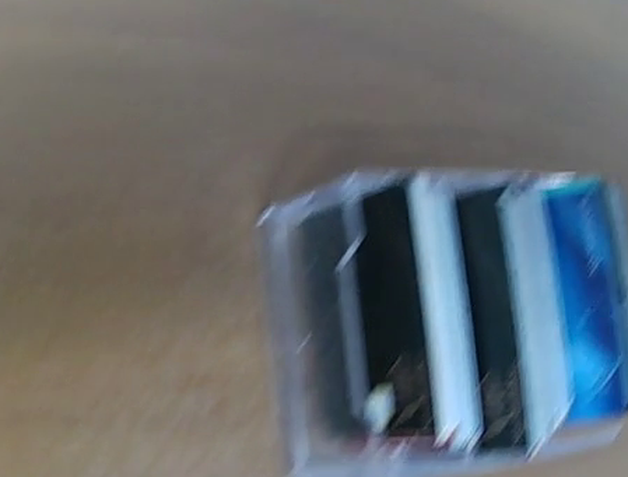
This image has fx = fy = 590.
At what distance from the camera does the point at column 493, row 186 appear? around 195 millimeters
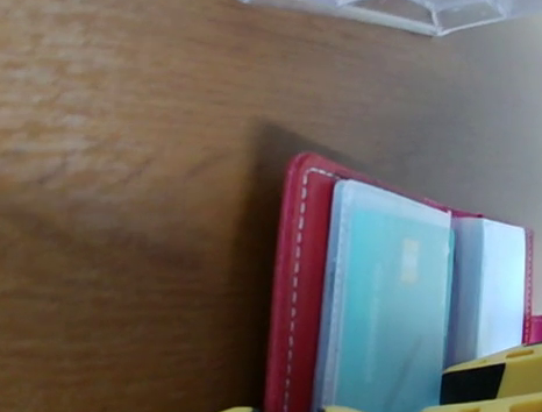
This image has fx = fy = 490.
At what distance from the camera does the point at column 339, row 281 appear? around 96 millimeters
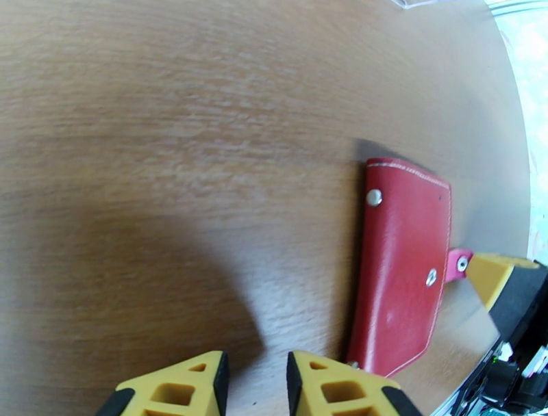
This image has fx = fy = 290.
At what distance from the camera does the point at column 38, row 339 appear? around 62 millimeters
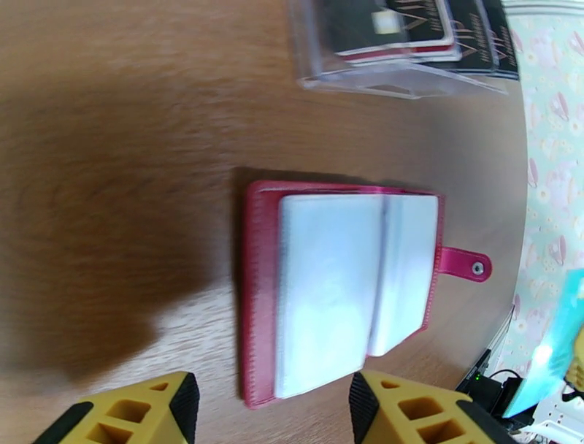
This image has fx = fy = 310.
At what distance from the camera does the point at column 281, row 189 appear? around 117 millimeters
